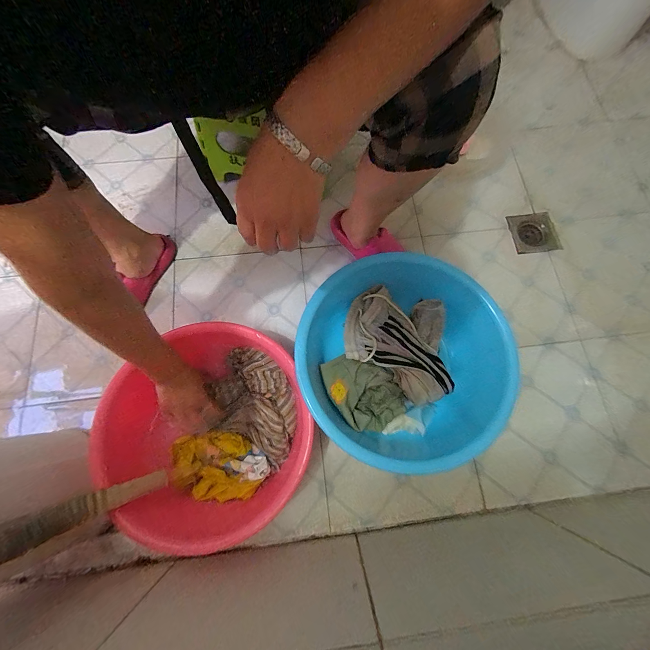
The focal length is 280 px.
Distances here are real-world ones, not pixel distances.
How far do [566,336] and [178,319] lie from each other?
0.87 m

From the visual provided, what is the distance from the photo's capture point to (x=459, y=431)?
0.51 m

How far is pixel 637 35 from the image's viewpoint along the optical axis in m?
0.83

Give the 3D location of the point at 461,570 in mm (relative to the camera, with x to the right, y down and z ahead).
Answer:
(226, 405, 466)

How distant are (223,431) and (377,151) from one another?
533mm

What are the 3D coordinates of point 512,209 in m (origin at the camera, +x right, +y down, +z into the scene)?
(0.475, -0.294, 0.718)

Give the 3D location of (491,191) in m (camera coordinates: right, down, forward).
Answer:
(0.426, -0.339, 0.720)

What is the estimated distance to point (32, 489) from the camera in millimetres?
418

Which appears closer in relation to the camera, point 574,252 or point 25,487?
point 25,487

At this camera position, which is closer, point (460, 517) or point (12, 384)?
point (460, 517)

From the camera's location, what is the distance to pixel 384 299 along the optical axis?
58.6cm

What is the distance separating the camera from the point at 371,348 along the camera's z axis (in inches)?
21.85

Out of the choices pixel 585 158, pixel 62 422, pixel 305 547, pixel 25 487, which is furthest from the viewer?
pixel 585 158

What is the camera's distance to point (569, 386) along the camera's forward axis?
601mm

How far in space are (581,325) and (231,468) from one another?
31.43 inches

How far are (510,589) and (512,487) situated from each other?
162mm

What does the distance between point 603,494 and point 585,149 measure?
2.716ft

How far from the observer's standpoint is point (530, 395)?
1.952ft

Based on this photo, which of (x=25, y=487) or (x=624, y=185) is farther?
(x=624, y=185)

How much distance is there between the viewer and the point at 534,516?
19.69 inches

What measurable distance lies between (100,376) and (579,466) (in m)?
0.99

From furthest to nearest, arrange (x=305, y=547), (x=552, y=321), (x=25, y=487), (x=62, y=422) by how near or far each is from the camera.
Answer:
(x=552, y=321) > (x=62, y=422) > (x=305, y=547) > (x=25, y=487)

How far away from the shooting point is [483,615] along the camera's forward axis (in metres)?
0.42
